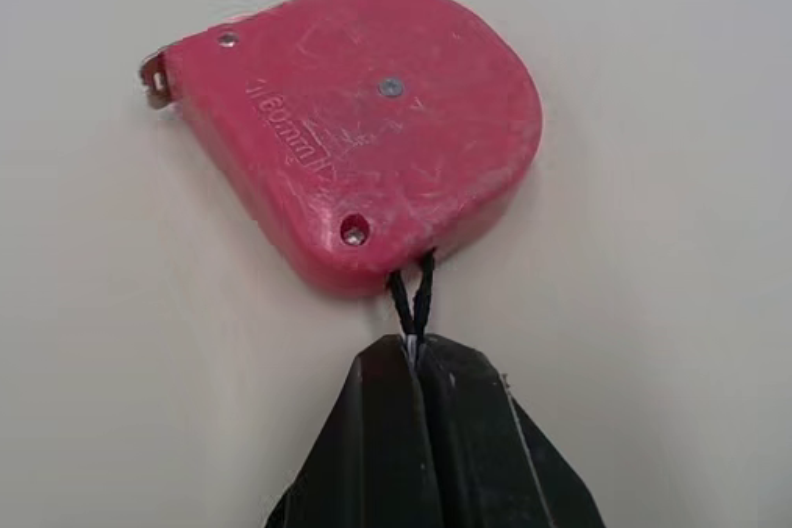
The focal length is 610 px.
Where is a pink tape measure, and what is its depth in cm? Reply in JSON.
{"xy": [360, 124], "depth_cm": 9.9}
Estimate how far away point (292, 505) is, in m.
0.063
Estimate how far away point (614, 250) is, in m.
0.115
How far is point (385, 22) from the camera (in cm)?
10.9
